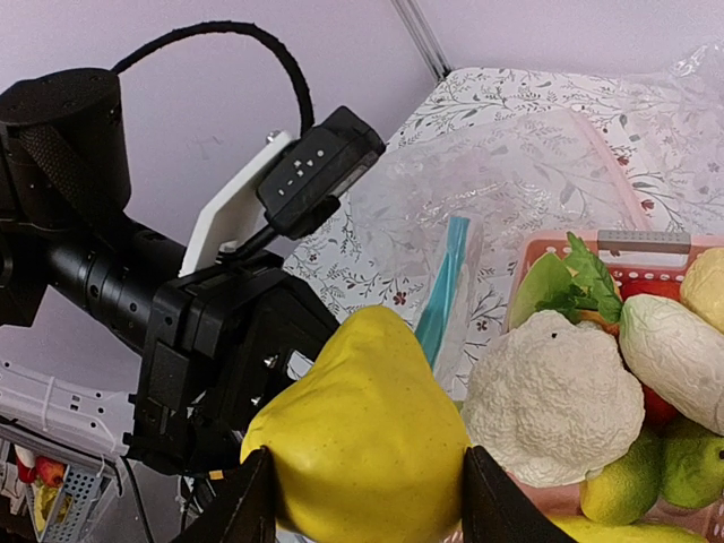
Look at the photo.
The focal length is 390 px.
farther of pixel (165, 67) and pixel (580, 359)	pixel (165, 67)
pixel (348, 406) camera range	3.5 inches
pixel (221, 276) depth	5.8 inches
